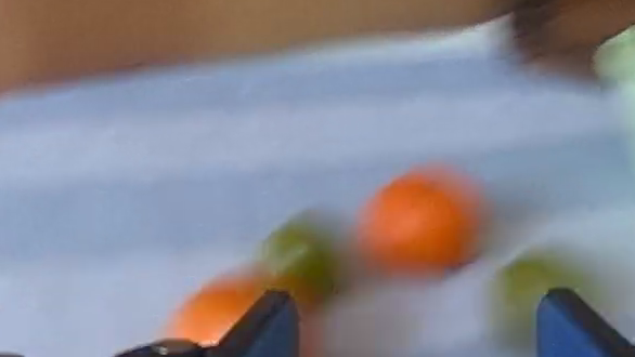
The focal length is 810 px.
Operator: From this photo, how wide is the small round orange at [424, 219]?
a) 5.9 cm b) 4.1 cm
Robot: b
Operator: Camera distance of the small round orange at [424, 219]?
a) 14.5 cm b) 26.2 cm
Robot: b
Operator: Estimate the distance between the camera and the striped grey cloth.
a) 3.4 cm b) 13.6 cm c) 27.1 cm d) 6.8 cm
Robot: c
